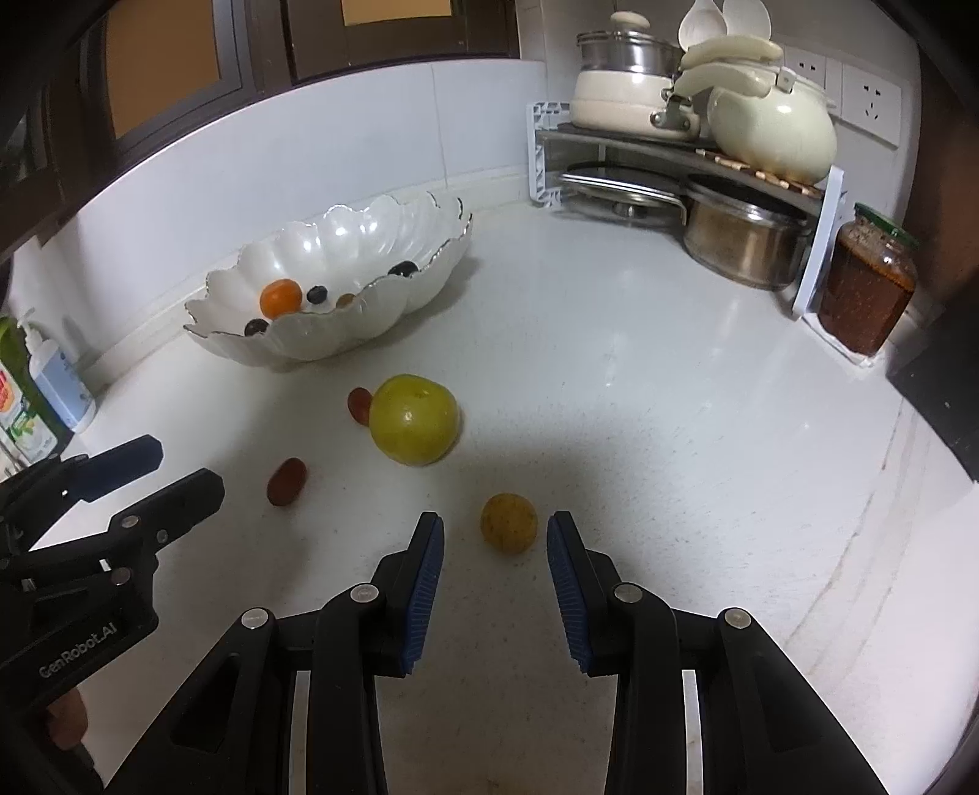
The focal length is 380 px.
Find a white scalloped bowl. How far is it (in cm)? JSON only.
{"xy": [318, 337], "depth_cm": 23.0}
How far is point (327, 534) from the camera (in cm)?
18.1
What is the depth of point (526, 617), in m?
0.149
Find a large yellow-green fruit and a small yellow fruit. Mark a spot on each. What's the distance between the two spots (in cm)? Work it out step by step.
Large yellow-green fruit: pixel (415, 420), depth ≈ 18.0 cm
Small yellow fruit: pixel (509, 514), depth ≈ 16.1 cm
Offset in the image plane ≈ 6.1 cm
Depth offset = 18.0 - 16.1 = 1.9 cm
Total distance = √(offset in the image plane² + depth offset²) = √(6.1² + 1.9²) = 6.4 cm
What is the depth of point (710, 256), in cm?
34.3
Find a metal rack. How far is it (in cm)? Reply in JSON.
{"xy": [684, 152], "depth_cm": 28.8}
